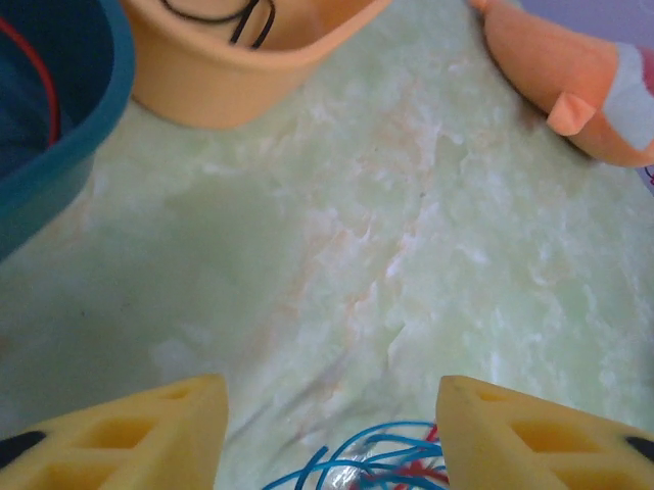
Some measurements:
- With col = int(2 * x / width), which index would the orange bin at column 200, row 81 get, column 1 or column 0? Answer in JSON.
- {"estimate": "column 0"}
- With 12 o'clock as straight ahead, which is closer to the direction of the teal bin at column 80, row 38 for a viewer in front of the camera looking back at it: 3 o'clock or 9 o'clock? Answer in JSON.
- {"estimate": "3 o'clock"}
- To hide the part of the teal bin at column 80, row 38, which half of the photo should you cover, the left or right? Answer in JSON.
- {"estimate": "left"}
